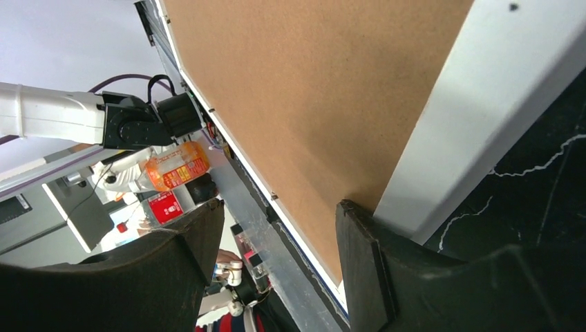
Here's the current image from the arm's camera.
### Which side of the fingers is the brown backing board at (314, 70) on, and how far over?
I'd say 1.7 cm right.

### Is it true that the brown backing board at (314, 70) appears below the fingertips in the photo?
No.

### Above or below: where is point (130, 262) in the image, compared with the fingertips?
Point (130, 262) appears below the fingertips in the image.

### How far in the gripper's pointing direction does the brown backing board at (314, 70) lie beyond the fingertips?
About 3.1 cm, forward only.

